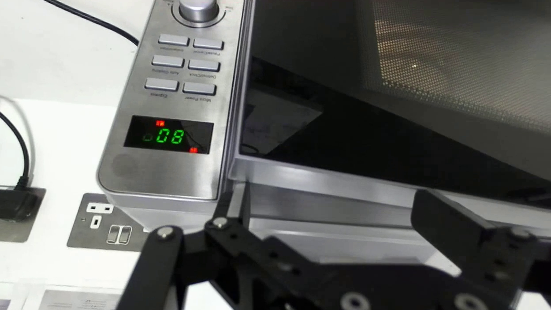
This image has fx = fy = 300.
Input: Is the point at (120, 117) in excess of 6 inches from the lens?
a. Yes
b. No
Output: a
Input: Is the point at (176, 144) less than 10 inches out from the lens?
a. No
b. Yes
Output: b
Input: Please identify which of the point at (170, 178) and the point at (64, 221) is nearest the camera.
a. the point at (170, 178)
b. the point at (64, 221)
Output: a
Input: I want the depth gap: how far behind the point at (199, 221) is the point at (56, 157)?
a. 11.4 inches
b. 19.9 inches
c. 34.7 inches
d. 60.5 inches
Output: a
